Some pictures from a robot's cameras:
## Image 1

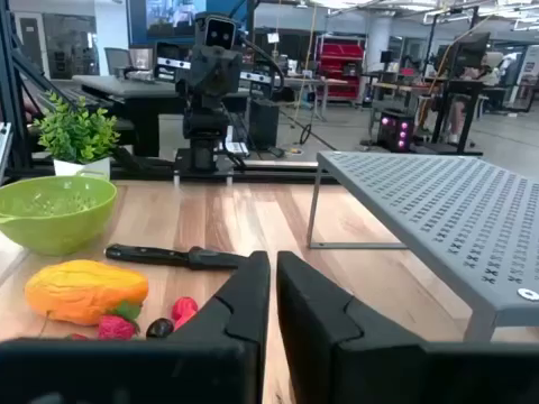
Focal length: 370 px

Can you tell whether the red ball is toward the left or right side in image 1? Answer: Left.
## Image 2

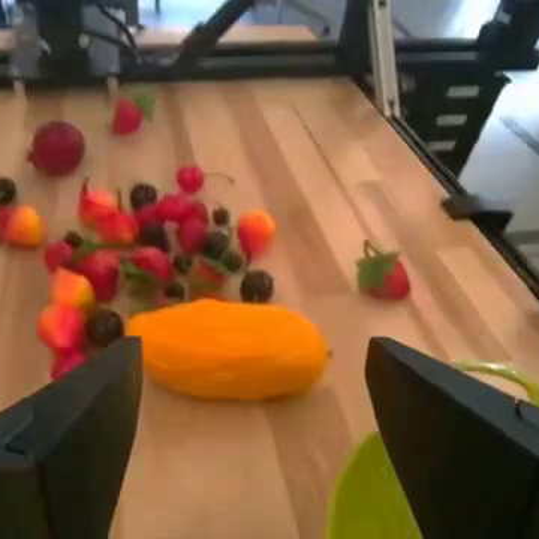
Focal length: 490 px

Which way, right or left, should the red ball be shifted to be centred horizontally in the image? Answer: Right.
